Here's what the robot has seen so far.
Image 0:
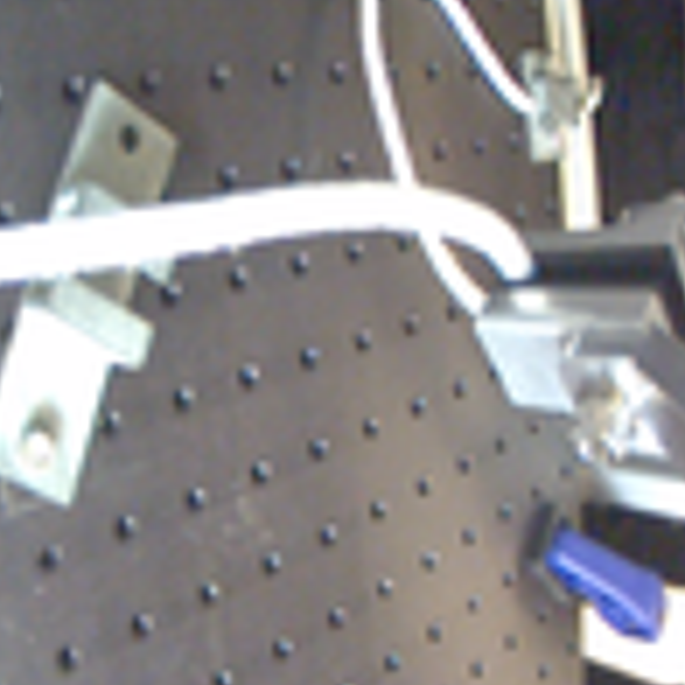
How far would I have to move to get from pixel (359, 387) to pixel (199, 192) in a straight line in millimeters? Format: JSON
{"result_mm": 83}
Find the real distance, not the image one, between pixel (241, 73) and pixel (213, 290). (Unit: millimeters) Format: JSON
{"result_mm": 55}
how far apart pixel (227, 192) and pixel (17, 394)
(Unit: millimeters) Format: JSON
{"result_mm": 83}
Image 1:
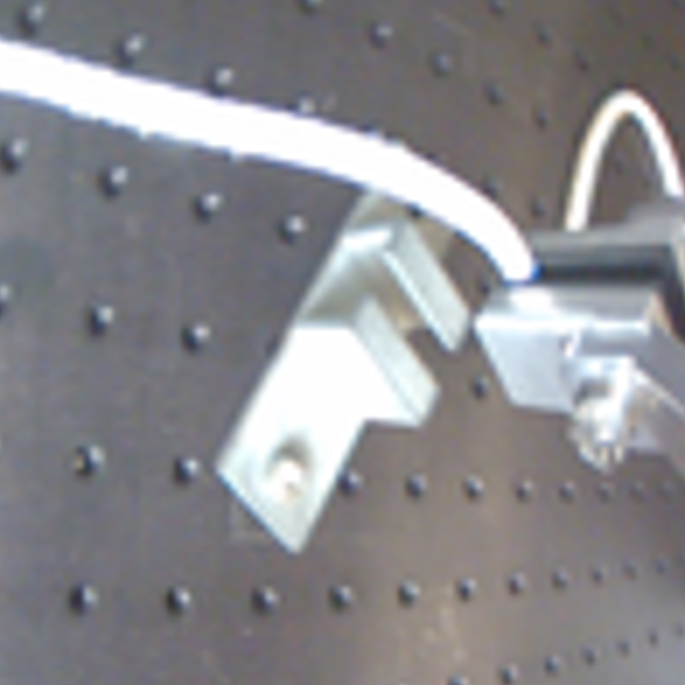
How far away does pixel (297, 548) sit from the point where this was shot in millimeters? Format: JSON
{"result_mm": 192}
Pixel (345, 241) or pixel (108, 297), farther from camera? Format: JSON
{"result": "pixel (345, 241)"}
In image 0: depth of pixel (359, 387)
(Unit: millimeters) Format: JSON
{"result_mm": 271}
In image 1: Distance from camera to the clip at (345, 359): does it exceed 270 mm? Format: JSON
{"result": false}
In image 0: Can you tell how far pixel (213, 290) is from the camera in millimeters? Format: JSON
{"result_mm": 232}
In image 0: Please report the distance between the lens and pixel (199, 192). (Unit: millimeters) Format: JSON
{"result_mm": 227}
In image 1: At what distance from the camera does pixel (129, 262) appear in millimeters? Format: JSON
{"result_mm": 169}
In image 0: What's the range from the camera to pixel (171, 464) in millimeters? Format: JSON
{"result_mm": 224}
